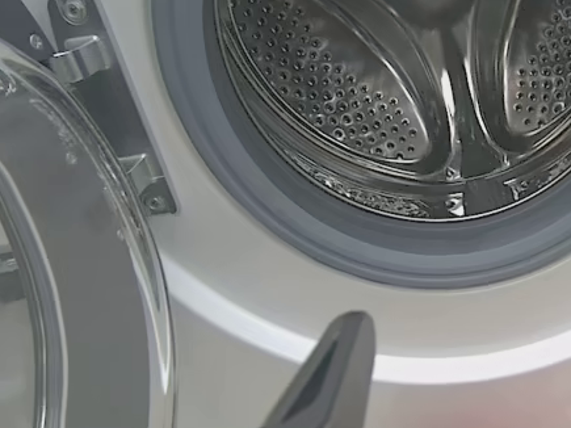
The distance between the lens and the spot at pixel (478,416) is 0.486 m.
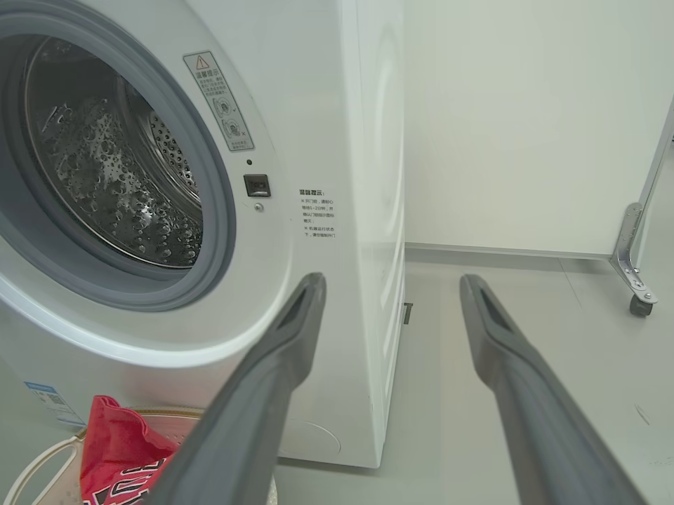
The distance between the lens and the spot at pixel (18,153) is 0.434 m.
